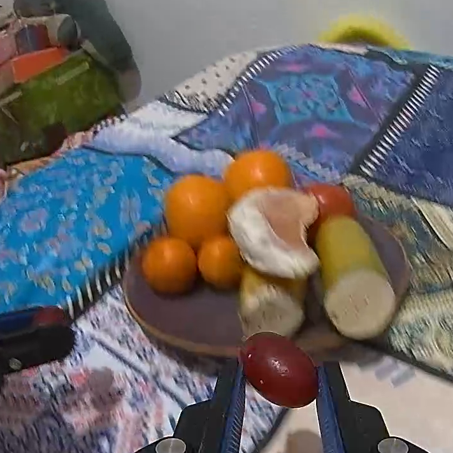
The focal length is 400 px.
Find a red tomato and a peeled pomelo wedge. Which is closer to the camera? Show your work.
Red tomato: pixel (278, 369), depth: about 11.6 cm
Peeled pomelo wedge: pixel (267, 223), depth: about 21.4 cm
Comparison: 11.6 < 21.4
Answer: red tomato
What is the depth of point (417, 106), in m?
0.420
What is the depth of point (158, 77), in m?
1.381
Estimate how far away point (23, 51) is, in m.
1.043
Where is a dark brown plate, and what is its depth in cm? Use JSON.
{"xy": [200, 320], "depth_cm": 24.0}
